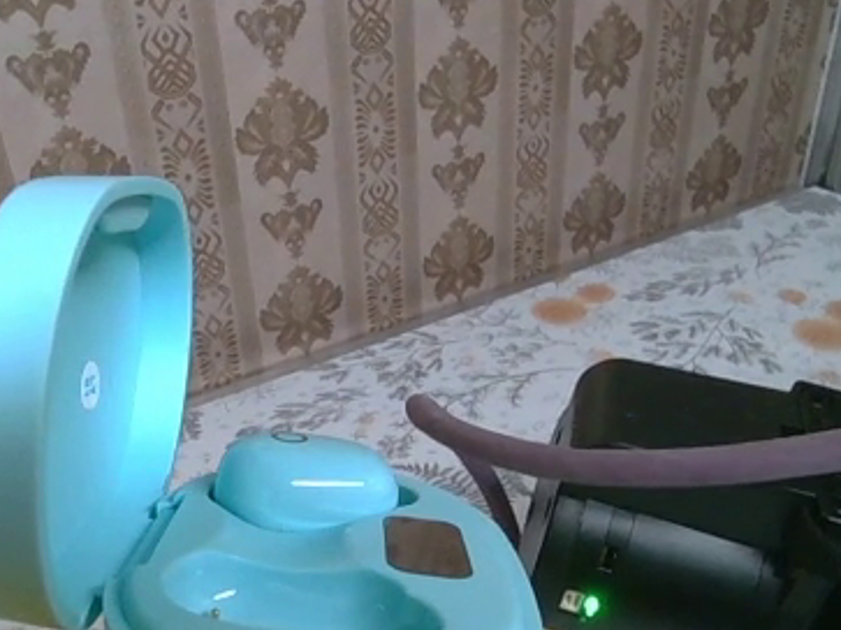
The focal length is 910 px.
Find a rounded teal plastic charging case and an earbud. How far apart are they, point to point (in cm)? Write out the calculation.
Rounded teal plastic charging case: at (323, 624), depth ≈ 8.4 cm
Earbud: at (286, 482), depth ≈ 9.7 cm
Offset across the image ≈ 1.2 cm
Depth offset = 9.7 - 8.4 = 1.3 cm
Distance = sqrt(offset across the image^2 + depth offset^2) = sqrt(1.2^2 + 1.3^2) = 1.8 cm
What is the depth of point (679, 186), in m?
0.81
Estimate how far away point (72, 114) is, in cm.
54.0
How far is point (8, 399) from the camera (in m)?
0.06
